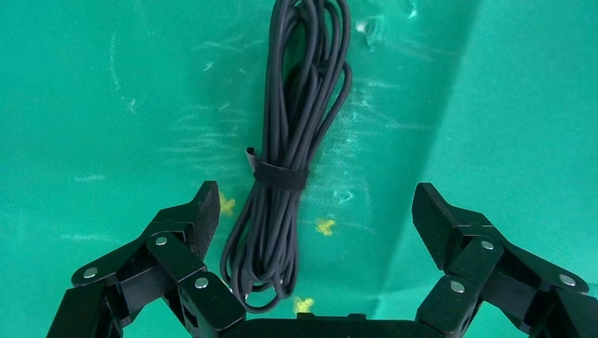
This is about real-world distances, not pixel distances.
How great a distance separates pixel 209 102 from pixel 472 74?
0.143 m

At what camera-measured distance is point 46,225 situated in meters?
0.193

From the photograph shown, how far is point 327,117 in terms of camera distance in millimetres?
163

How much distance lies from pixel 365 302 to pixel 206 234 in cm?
12.6

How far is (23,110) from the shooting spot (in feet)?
0.566

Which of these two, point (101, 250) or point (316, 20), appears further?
point (101, 250)

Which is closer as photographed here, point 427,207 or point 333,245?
point 427,207

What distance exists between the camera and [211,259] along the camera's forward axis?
0.198 meters

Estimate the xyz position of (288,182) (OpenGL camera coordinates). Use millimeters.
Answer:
(-6, -5, -157)

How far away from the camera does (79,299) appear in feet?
0.268

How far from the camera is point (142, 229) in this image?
0.632 ft

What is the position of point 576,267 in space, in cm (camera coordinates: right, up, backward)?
(17.7, -6.0, -19.4)

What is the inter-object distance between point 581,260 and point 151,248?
24.7 cm

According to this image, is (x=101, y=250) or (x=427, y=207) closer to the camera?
(x=427, y=207)

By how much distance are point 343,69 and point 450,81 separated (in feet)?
0.193

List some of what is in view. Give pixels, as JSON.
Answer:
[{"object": "bundled black data cable", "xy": [285, 148]}]

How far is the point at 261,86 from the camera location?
0.167 metres

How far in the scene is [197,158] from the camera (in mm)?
179
